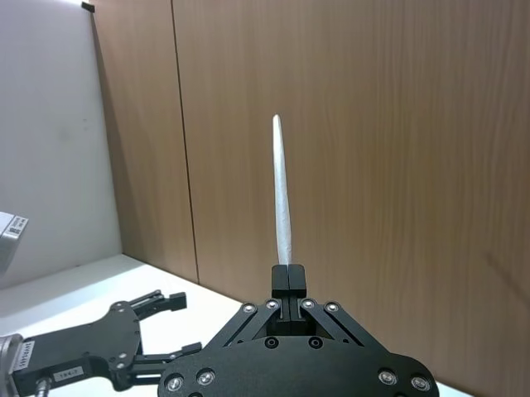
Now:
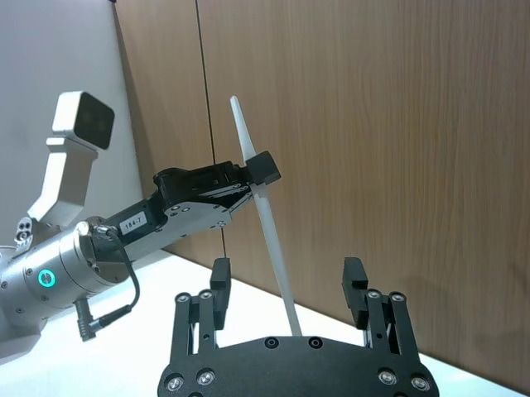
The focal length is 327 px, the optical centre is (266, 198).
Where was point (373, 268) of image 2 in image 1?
[337, 274]
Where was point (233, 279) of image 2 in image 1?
[200, 287]
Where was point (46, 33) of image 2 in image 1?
[20, 38]
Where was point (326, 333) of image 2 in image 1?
hidden
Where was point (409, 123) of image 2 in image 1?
[368, 135]
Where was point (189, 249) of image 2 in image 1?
[161, 258]
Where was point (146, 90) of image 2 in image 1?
[122, 99]
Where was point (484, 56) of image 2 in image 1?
[431, 76]
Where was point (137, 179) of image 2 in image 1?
[111, 187]
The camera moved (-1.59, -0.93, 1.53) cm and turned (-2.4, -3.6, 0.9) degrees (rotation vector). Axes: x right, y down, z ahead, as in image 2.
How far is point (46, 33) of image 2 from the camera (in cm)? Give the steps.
Match in image 1: (20, 38)
Lens distortion: small
Without the rotation = (20, 38) rotated by (2.4, 3.6, -0.9) degrees = (44, 32)
Shift in x = 44 - 46 = -2 px, too small to triangulate
Depth ≈ 71.5 cm
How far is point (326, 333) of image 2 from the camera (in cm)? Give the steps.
Match in image 1: hidden, so can't triangulate
Depth ≈ 48.7 cm
